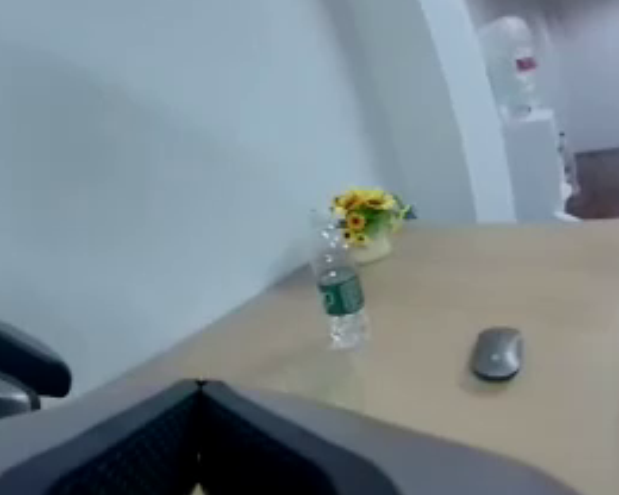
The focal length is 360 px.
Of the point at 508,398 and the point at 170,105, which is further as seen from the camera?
the point at 170,105

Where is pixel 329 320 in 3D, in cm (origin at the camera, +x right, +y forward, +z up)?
(3.4, 58.6, -11.6)

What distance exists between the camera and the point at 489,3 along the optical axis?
3049 mm

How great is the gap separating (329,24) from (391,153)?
497mm

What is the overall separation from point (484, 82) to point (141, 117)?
137.1cm

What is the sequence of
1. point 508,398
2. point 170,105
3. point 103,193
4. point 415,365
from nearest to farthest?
point 508,398 < point 415,365 < point 103,193 < point 170,105

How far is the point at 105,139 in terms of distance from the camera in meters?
0.60

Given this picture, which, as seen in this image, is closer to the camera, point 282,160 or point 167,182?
point 167,182

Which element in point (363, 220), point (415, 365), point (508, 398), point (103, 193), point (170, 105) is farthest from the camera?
point (363, 220)

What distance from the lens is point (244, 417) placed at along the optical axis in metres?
0.09

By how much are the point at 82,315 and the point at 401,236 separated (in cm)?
80.1

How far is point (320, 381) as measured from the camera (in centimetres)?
53.1

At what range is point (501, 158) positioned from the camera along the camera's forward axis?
58.88 inches

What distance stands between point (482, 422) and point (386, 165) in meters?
1.01

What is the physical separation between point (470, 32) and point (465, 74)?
0.29 metres

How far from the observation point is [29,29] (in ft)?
1.52

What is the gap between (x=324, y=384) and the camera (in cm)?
52.5

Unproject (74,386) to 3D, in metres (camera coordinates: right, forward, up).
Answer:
(-0.432, 0.575, -0.284)

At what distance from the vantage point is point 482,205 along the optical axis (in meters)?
1.29

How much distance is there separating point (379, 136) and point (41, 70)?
1.06 m

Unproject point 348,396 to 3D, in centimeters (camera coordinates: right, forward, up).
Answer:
(5.9, 49.3, -20.2)

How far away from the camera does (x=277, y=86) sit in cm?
91.1

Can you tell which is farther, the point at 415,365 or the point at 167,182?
the point at 167,182
